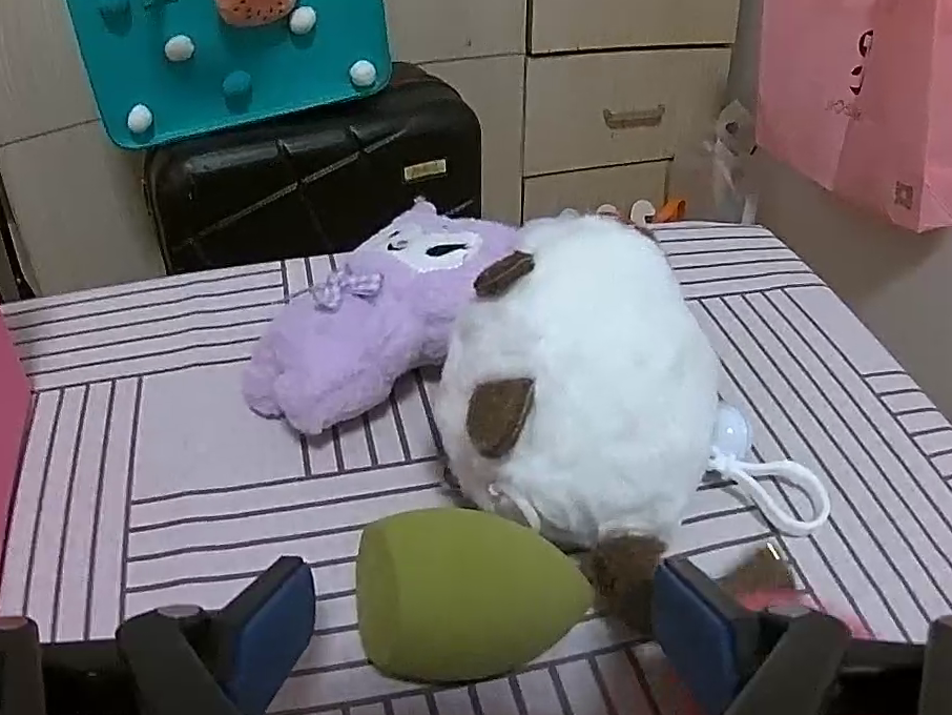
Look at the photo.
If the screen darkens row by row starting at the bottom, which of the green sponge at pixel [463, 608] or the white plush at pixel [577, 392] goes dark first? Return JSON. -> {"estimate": "the green sponge"}
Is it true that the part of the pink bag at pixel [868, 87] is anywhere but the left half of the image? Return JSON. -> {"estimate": "yes"}
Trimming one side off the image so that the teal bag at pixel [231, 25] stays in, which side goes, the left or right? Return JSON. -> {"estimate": "right"}
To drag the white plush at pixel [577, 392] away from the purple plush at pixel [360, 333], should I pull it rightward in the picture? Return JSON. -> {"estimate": "yes"}
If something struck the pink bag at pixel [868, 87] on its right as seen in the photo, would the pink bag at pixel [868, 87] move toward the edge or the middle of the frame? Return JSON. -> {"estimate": "the middle"}
